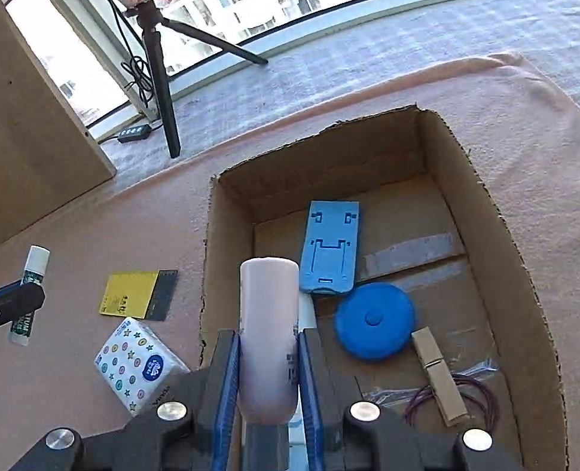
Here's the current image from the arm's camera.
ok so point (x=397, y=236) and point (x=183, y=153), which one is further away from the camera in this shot Point (x=183, y=153) is the farther one.
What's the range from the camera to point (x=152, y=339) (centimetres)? Roughly 26.5 centimeters.
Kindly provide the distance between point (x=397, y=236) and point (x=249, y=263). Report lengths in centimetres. Estimated: 16.3 centimeters.
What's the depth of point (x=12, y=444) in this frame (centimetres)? Roughly 27.7 centimeters from the viewpoint.
